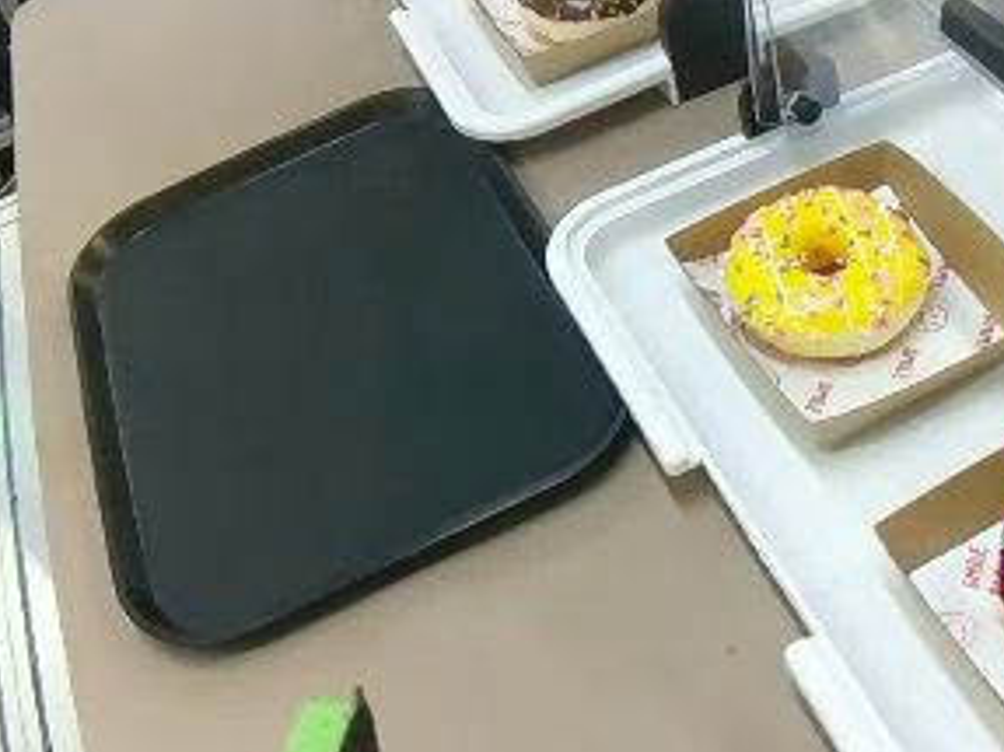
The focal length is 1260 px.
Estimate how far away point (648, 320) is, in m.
0.605
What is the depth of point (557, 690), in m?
0.486
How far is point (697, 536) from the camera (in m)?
0.527
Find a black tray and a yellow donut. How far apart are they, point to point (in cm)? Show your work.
Black tray: pixel (330, 355), depth ≈ 63.8 cm
Yellow donut: pixel (823, 267), depth ≈ 58.5 cm
Difference in the image plane ≈ 25.1 cm
Depth difference = 63.8 - 58.5 = 5.3 cm
Distance = sqrt(difference in the image plane^2 + depth difference^2) = sqrt(25.1^2 + 5.3^2) = 25.7 cm
